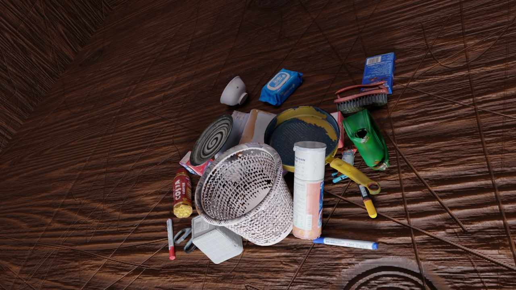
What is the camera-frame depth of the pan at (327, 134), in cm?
91.2
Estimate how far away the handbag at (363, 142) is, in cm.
89.3
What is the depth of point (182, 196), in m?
1.14
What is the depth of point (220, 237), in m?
0.90
